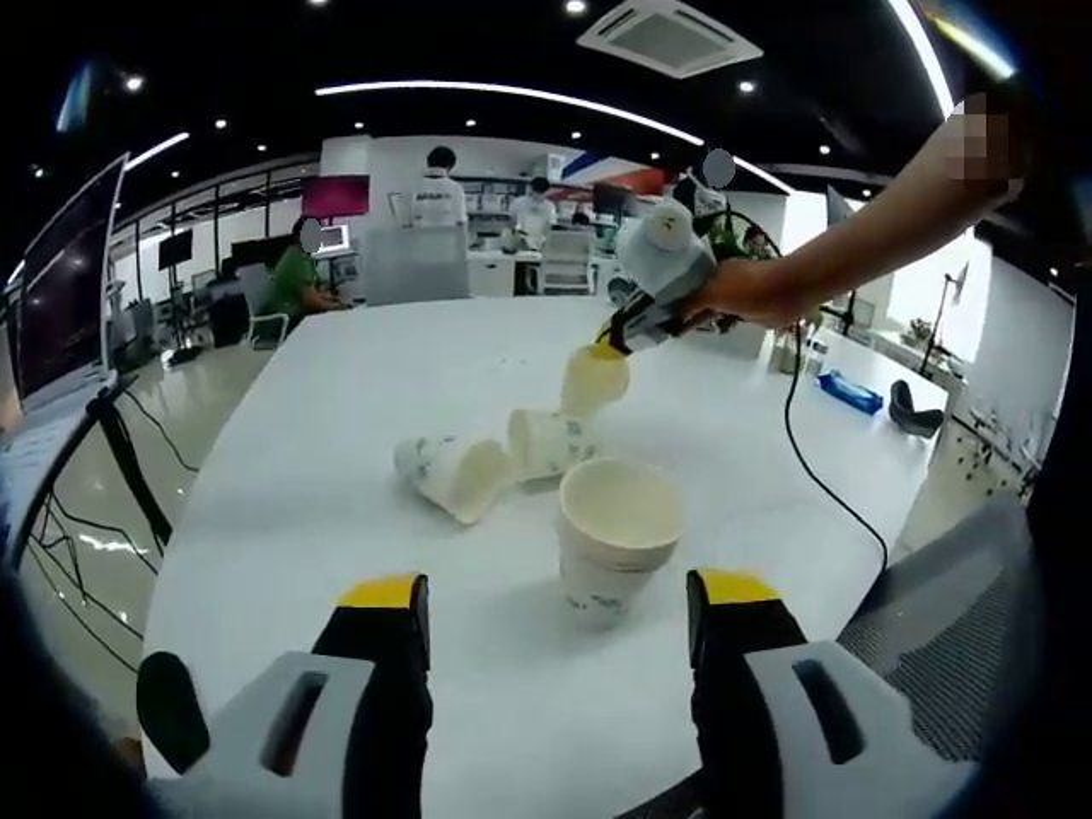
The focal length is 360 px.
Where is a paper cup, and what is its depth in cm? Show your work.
Location: (548, 442)
Edge pixels: (549, 414), (558, 474)
Apparent size = √((558 − 549)² + (474 − 414)²) = 61 px
Real size ≈ 5.6 cm
Distance from the camera = focal length × real size / apparent size = 360 × 5.6 / 61 = 33.0 cm
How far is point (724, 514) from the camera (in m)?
0.325
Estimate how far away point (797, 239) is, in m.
4.465
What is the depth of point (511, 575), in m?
0.254
